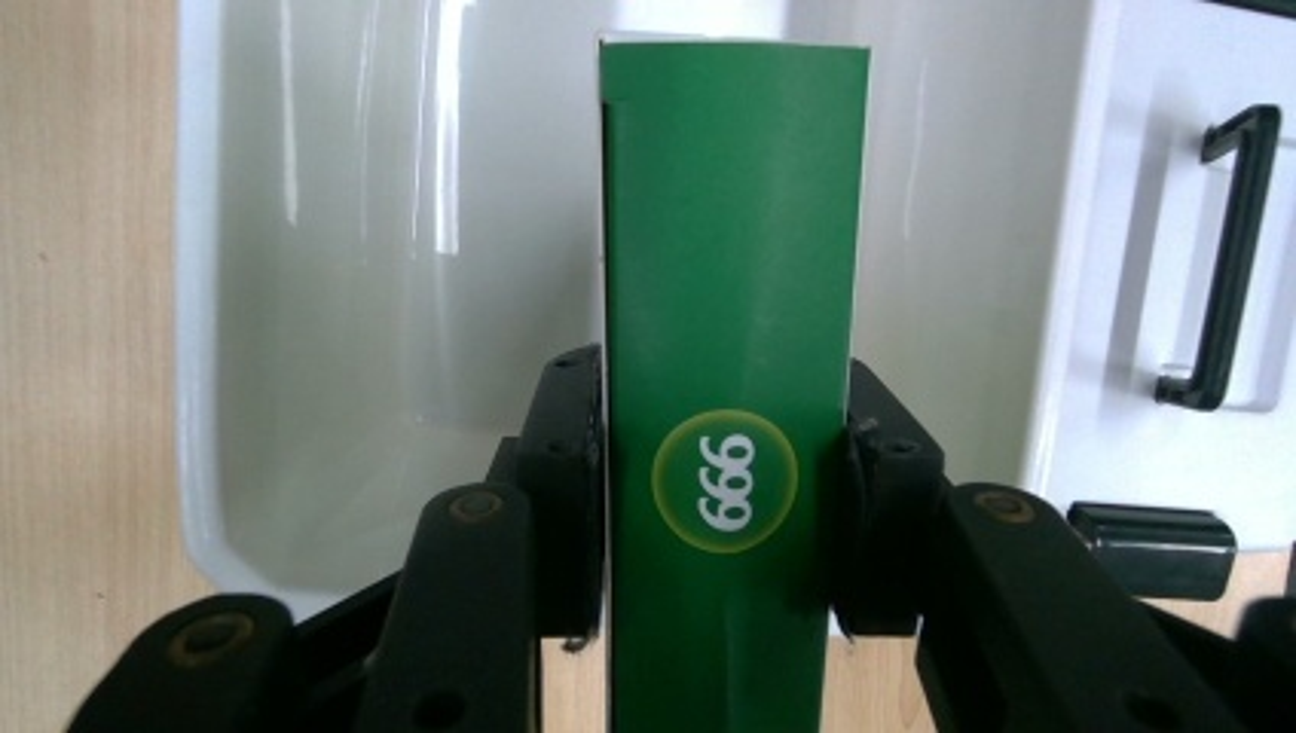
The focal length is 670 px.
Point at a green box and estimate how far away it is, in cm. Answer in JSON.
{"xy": [732, 114], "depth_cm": 7.3}
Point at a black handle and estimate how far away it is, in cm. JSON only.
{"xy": [1248, 132], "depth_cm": 21.9}
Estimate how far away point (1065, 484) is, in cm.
26.0
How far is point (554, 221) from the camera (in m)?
0.247
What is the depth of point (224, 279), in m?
0.121
